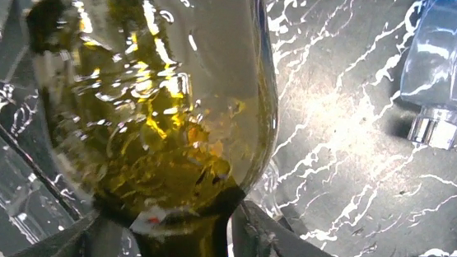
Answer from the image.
sideways offset the wine bottle near (148, 40) vs gripper
Report lengths in millimetres.

4 millimeters left

